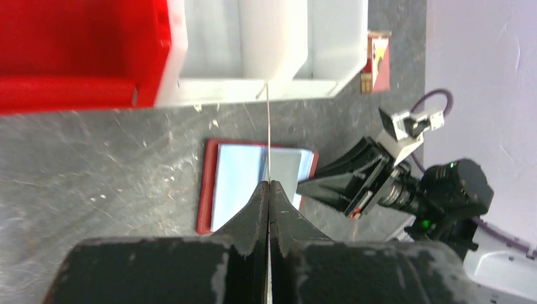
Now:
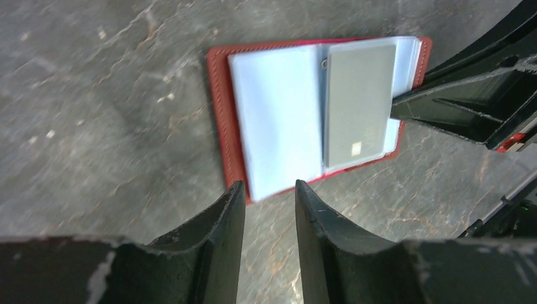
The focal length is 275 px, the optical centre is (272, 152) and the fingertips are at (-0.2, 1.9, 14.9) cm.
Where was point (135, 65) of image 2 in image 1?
[157, 160]
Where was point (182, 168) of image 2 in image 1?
[169, 221]
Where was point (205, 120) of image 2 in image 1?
[189, 193]
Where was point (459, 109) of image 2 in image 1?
[331, 192]
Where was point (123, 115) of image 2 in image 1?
[144, 187]
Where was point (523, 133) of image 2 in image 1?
[360, 208]
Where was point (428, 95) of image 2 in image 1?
[316, 182]
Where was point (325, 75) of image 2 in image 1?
[264, 165]
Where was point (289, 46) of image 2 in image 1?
[248, 144]
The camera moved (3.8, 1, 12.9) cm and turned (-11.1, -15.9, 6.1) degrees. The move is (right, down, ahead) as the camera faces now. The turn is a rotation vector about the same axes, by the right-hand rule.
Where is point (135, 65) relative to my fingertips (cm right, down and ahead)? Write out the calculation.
Same point in image 1: (157, 160)
Lens distortion: small
With the camera's turn undone = (157, 160) rotated by (11.1, 15.9, -6.1) degrees = (237, 115)
Shift in x = 237 - 135 = 102 px
Pixels from centre = 237 - 272 = -35 px
Depth = (focal length * move right - pixels from centre * move ahead) / shift = (275 * 3.8 - (-35) * 12.9) / 102 = (1045 - (-451.5)) / 102 = 1496.5 / 102 = 14.7 cm
Right of the camera: about -7.5 cm
Down from the camera: about -4.7 cm
Offset = (right, down, depth) - fingertips = (-7.5, -4.7, 14.7) - (-0.2, 1.9, 14.9) = (-7.3, -6.6, -0.2) cm
Between the fingers? no
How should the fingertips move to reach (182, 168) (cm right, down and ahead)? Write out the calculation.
Same point in image 1: (169, 221)
Lens distortion: small
With the camera's turn undone = (169, 221) rotated by (11.1, 15.9, -6.1) degrees = (256, 170)
Shift in x = 256 - 182 = 74 px
Pixels from centre = 256 - 272 = -16 px
Depth = (focal length * move right - pixels from centre * move ahead) / shift = (275 * 3.8 - (-16) * 12.9) / 74 = (1045 - (-206.4)) / 74 = 1251.4 / 74 = 16.9 cm
Right of the camera = (x - centre x) * depth / focal length = (182 - 272) * 16.9 / 275 = -5.5 cm
Down from the camera = (y - centre y) * depth / focal length = (168 - 152) * 16.9 / 275 = 1.0 cm
Offset = (right, down, depth) - fingertips = (-5.5, 1.0, 16.9) - (-0.2, 1.9, 14.9) = (-5.3, -0.9, 2.0) cm
Between the fingers? no
